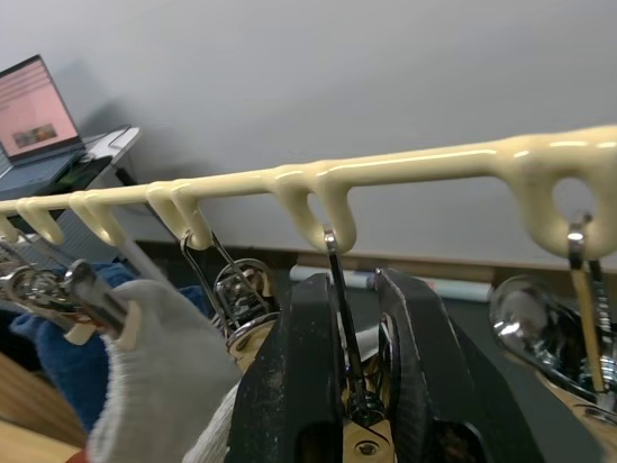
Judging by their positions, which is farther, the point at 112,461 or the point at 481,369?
the point at 112,461

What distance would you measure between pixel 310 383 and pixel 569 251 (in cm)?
5.6

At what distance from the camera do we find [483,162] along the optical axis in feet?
0.252

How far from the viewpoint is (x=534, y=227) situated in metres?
0.082

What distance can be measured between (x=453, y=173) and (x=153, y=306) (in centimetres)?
15.4

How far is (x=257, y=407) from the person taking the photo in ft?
0.205

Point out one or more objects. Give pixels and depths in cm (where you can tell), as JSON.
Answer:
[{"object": "bare silver clip", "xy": [352, 402], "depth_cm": 8.6}, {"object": "grey sock", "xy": [160, 392]}]

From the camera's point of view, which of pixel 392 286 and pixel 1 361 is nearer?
pixel 392 286

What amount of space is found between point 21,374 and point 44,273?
0.397 metres

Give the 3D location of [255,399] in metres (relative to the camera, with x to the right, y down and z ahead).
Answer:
(-0.008, 0.024, 0.064)

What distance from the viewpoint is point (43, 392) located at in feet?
1.615

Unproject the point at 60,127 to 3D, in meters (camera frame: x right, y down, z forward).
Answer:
(-0.627, -0.262, 1.116)

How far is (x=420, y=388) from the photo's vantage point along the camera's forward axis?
6.4 centimetres

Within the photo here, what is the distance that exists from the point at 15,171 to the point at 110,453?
1272mm

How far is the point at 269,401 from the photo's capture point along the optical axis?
62mm

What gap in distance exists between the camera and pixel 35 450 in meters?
0.417

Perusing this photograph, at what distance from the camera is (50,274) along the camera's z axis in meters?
0.169

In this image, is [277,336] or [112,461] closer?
[277,336]
